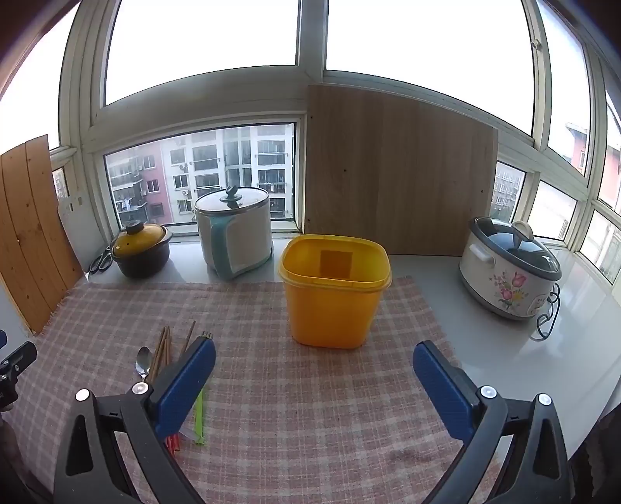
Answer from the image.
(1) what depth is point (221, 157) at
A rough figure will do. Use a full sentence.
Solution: In this image, the depth of point (221, 157) is roughly 58 centimetres.
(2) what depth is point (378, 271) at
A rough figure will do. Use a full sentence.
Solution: In this image, the depth of point (378, 271) is roughly 34 centimetres.
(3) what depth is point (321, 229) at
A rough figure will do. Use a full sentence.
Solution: In this image, the depth of point (321, 229) is roughly 57 centimetres.
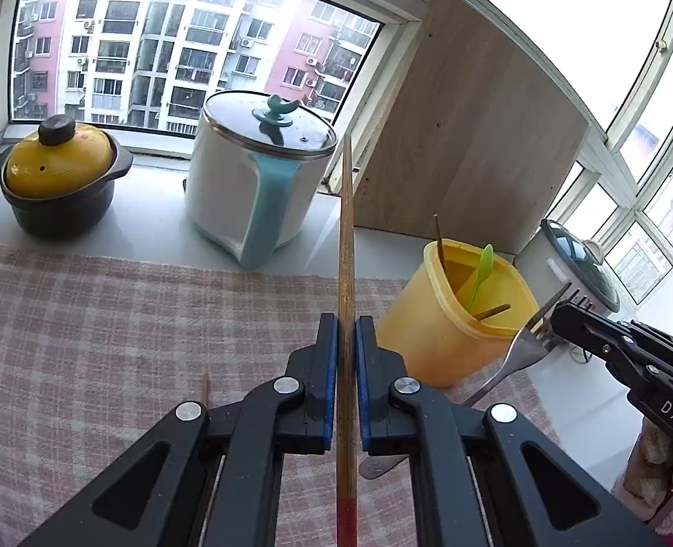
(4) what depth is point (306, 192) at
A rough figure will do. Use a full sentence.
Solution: In this image, the depth of point (306, 192) is roughly 36 centimetres.
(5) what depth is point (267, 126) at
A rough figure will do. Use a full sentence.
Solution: In this image, the depth of point (267, 126) is roughly 31 centimetres.
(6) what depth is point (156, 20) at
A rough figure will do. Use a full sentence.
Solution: In this image, the depth of point (156, 20) is roughly 29 centimetres.
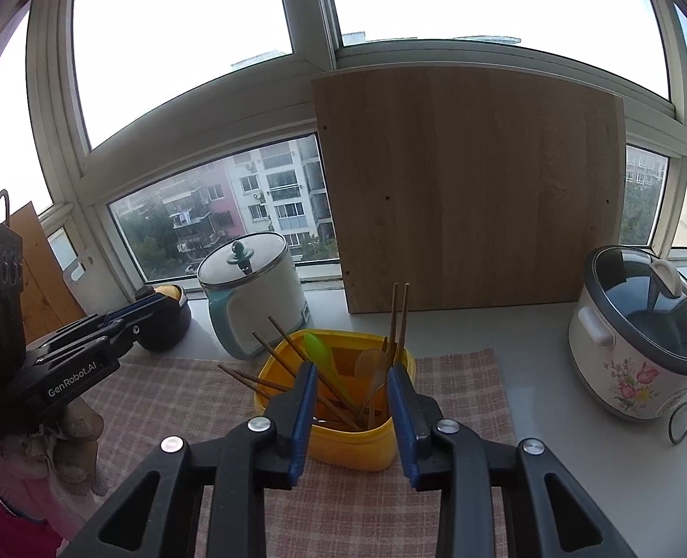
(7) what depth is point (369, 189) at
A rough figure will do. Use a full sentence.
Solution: In this image, the depth of point (369, 189) is roughly 44 centimetres.
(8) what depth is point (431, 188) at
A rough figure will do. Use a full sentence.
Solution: In this image, the depth of point (431, 188) is roughly 42 centimetres.
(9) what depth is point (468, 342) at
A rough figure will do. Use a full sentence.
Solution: In this image, the depth of point (468, 342) is roughly 43 centimetres.
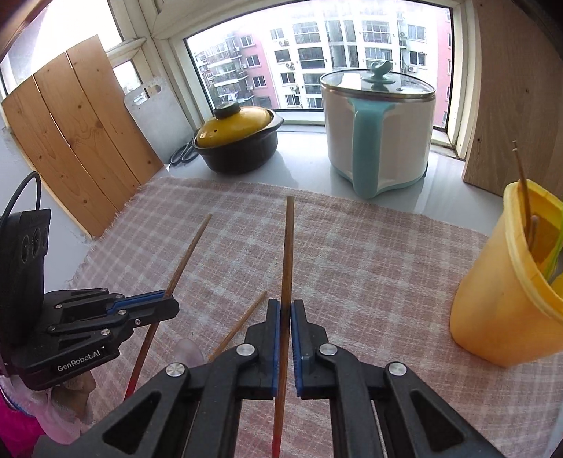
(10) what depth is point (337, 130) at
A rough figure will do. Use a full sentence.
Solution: In this image, the depth of point (337, 130) is roughly 28 centimetres.
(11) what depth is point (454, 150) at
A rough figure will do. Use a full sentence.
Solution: In this image, the depth of point (454, 150) is roughly 35 centimetres.
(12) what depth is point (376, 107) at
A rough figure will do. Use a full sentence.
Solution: In this image, the depth of point (376, 107) is roughly 20 centimetres.
